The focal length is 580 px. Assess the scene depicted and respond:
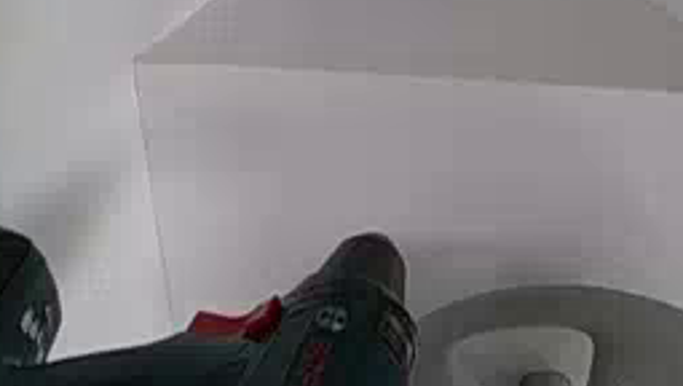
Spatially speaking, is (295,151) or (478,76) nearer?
(478,76)

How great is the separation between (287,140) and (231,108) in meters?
0.042

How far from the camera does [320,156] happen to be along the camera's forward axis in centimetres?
37.9

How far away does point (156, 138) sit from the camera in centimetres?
38.4

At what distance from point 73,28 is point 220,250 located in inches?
7.54

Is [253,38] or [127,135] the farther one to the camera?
[253,38]

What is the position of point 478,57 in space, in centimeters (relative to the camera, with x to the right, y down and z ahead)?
(9.0, -9.0, 37.9)

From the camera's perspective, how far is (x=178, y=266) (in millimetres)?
437

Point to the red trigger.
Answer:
[237,323]

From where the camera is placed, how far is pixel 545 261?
40.3 centimetres

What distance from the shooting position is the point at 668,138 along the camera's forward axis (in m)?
0.348

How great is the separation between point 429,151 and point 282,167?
9.7 centimetres

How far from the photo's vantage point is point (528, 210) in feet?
1.259

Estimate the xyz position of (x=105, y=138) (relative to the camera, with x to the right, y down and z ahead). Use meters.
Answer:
(-0.139, -0.032, 0.336)

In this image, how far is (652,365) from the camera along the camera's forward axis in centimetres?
32.2

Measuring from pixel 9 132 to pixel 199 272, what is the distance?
0.209 m

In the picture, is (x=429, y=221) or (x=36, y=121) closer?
(x=36, y=121)

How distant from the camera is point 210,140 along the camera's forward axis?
1.249 ft
